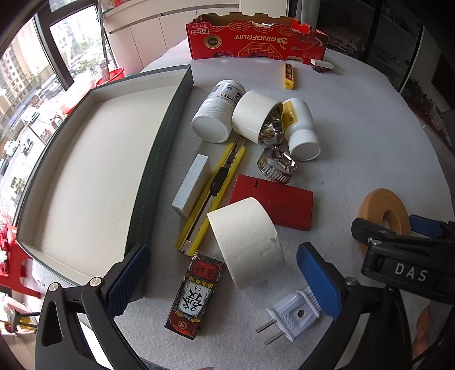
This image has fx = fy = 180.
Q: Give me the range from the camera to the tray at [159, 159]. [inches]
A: 5.8 inches.
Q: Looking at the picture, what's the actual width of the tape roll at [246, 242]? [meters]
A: 0.029 meters.
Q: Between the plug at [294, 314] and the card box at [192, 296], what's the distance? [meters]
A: 0.072 meters.
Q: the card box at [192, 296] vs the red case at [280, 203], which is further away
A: The red case.
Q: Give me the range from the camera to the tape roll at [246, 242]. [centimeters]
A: 8.1 centimeters.
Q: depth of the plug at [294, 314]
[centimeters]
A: 9.0 centimeters.
